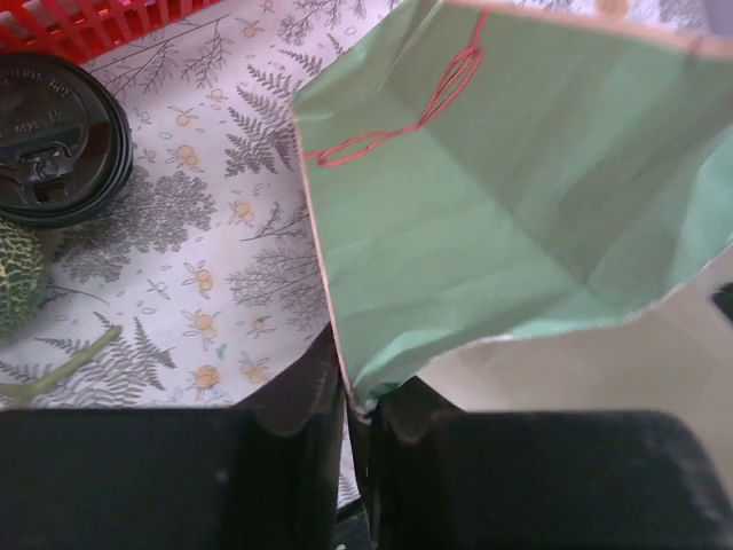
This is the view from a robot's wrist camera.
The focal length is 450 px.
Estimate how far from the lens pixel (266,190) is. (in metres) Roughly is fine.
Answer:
0.36 m
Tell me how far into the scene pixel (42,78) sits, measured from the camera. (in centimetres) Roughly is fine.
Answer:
23 cm
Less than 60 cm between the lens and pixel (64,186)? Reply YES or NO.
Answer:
YES
